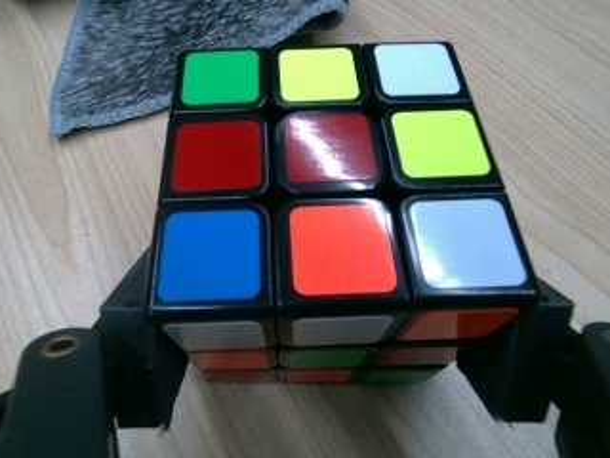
<question>How wide does the colour cube measure? In inches, please.</question>
<answer>2.3</answer>
<question>Which of the colour cube and the fuzzy grey cloth is at the front, depth-wise?</question>
<answer>colour cube</answer>
<question>Compute the norm of the vector from the colour cube near x=340, y=270 to the fuzzy grey cloth near x=132, y=33. In inches, please.</question>
<answer>5.9</answer>
